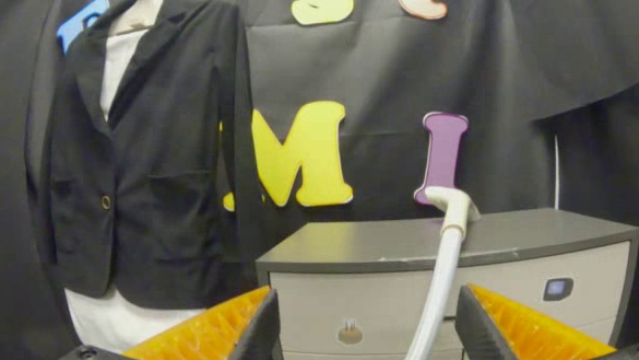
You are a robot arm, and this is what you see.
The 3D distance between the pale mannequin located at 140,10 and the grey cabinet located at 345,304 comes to 71.4 centimetres.
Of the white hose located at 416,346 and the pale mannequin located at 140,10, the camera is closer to the white hose.
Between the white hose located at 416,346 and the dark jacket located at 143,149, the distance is 51.2 centimetres.
